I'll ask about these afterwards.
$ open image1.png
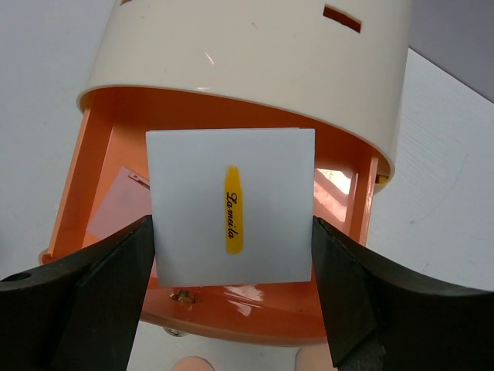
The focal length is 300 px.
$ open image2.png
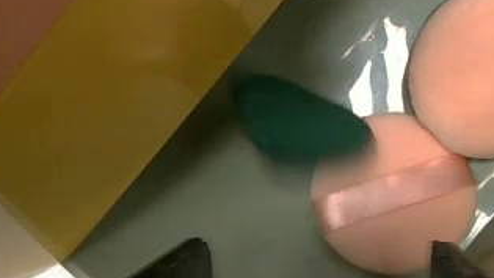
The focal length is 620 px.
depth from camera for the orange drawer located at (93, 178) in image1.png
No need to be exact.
The camera sees the orange drawer located at (93, 178) in image1.png at a depth of 21 cm.
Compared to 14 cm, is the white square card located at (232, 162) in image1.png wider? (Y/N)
N
